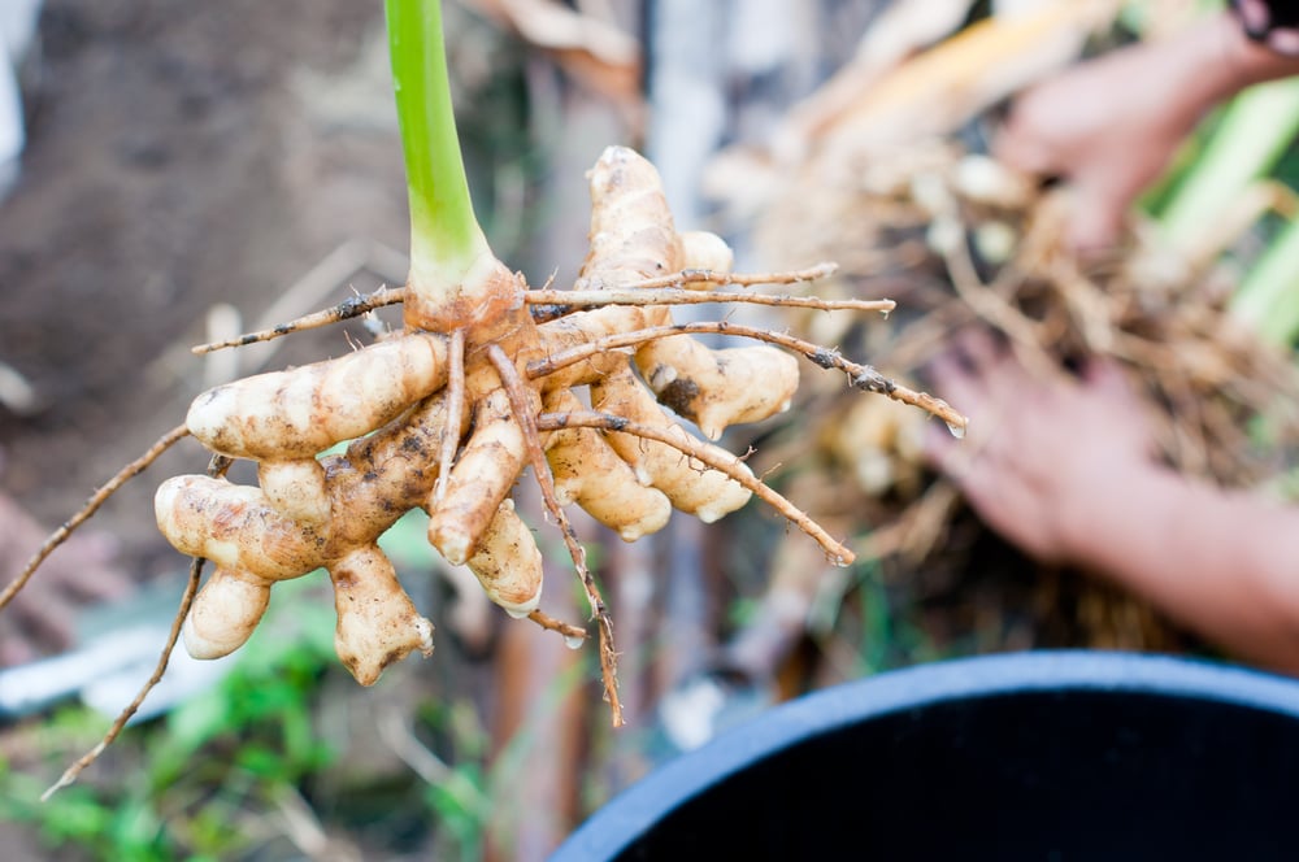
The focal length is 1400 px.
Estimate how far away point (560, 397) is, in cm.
31.7
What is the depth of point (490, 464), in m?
0.291
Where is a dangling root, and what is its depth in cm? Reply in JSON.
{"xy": [560, 521], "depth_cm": 29.7}
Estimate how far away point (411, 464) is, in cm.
30.3
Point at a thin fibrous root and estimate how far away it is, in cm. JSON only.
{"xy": [770, 336], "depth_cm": 31.5}
